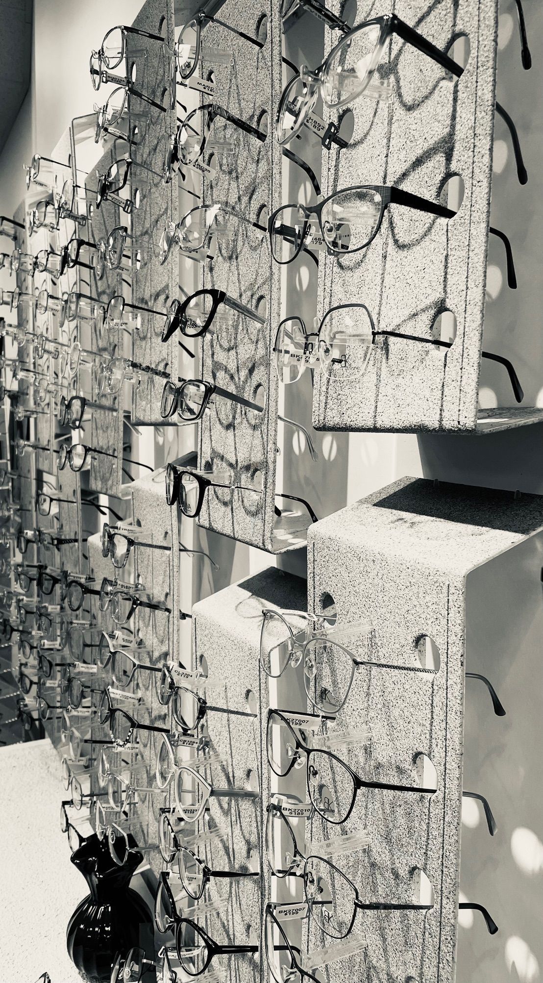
Operator: Camera distance of the metal eyeglass frame @ (322, 345), in centimetres? Tell me briefly.
Robot: The metal eyeglass frame @ (322, 345) is at a depth of 83.6 cm.
Operator: What's the camera-distance offset of pixel (319, 473) beyond the black eyeglass frame @ (386, 203), in centimetres? Tell me briefly.
Robot: Depth-wise, pixel (319, 473) exceeds the black eyeglass frame @ (386, 203) by 36.0 cm.
Operator: Depth estimate for pixel (353, 390), please. [centimetres] Tell me briefly.
Robot: Seen from the camera, pixel (353, 390) lies at a depth of 82.7 cm.
